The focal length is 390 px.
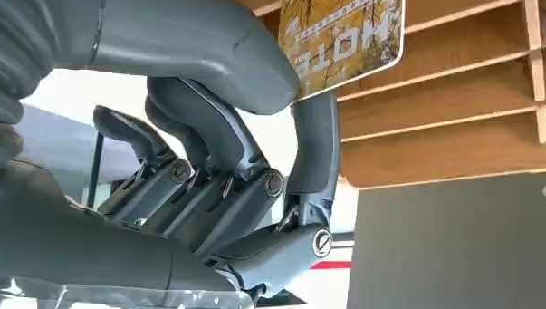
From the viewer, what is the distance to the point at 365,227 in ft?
1.003

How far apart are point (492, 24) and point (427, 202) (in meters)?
0.181

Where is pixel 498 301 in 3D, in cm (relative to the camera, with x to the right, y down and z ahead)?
(14.4, 9.4, 24.0)

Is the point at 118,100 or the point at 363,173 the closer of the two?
the point at 363,173

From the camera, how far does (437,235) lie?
27.8cm

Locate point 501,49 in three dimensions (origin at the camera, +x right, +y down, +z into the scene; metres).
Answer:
(0.082, -0.038, 0.135)

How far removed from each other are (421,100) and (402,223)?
15.2 cm

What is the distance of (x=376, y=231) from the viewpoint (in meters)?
0.300

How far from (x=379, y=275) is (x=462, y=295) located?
57mm

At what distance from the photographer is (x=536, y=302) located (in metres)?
0.229

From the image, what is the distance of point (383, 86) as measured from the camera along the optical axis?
0.155m

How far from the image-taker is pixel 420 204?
11.63 inches

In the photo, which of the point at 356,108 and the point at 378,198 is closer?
the point at 356,108

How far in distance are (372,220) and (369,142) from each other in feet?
0.405

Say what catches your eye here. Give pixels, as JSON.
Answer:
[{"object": "card", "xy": [343, 6]}, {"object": "divider box", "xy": [499, 71]}]

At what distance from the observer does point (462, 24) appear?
0.474 ft

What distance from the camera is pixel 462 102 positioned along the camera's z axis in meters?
0.158

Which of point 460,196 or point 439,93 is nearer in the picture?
point 439,93
